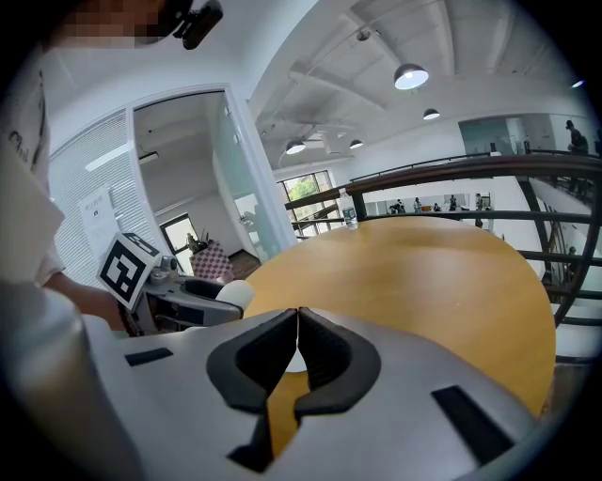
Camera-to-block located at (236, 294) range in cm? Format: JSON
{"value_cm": 17.7}
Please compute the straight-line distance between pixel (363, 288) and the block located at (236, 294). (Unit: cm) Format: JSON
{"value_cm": 29.8}
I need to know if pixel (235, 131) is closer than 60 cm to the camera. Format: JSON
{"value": false}
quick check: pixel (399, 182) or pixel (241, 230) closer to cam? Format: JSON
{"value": "pixel (399, 182)"}
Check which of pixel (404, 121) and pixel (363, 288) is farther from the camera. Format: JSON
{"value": "pixel (404, 121)"}
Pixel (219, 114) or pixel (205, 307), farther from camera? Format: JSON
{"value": "pixel (219, 114)"}
